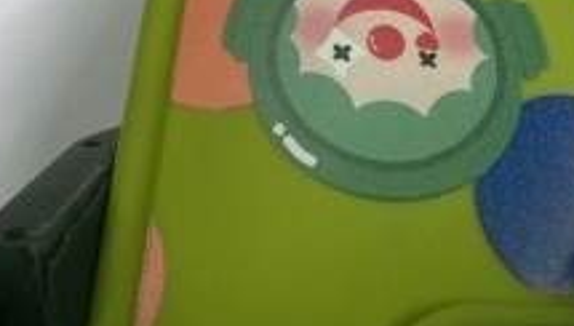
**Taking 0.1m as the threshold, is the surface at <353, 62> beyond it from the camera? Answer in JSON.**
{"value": false}

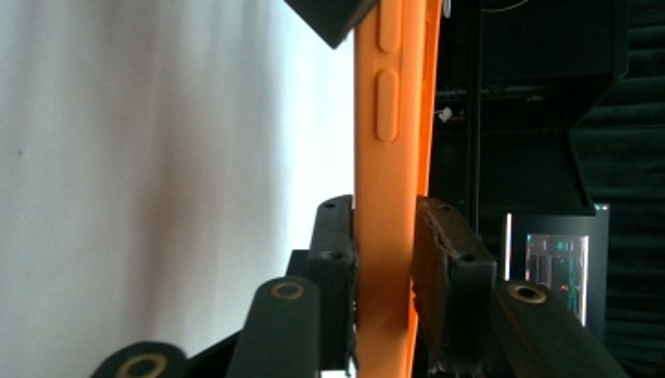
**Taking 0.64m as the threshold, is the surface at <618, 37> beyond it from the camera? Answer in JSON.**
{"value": true}

